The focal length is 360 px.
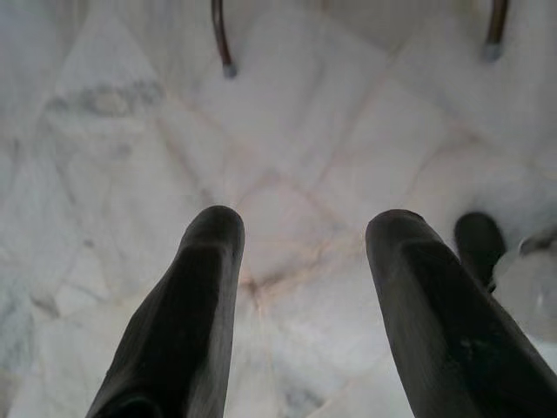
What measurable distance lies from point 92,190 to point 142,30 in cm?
38.4

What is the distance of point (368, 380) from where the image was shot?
623mm

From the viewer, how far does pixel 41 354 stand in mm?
931

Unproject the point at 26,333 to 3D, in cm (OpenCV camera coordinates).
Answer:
(-67.5, 33.5, 95.1)

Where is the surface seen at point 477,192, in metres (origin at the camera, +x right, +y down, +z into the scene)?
(0.309, -0.025, 0.562)

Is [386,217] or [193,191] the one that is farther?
[193,191]

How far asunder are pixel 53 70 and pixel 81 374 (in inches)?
29.69

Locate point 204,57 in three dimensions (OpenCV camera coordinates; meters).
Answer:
(-0.156, -0.305, 0.728)

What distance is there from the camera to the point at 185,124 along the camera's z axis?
29.43 inches

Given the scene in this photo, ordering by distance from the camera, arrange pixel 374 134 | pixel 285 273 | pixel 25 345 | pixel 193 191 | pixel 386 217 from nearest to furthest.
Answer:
pixel 386 217, pixel 374 134, pixel 285 273, pixel 193 191, pixel 25 345

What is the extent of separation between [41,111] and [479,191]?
101.0 cm

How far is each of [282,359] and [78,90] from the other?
77.6 cm

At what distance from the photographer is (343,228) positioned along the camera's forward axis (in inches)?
24.93

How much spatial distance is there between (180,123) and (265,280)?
37.0cm

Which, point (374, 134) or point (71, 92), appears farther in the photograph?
point (71, 92)

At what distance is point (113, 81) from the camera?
0.826 metres

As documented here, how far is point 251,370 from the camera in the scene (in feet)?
2.309

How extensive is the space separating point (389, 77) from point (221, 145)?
0.335 meters

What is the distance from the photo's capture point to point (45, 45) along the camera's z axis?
90.3 centimetres

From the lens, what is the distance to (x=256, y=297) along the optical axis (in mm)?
696

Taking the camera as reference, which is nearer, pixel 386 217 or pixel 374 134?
pixel 386 217

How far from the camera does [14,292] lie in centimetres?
96.5

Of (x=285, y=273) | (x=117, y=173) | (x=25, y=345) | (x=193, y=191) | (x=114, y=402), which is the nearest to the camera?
(x=114, y=402)
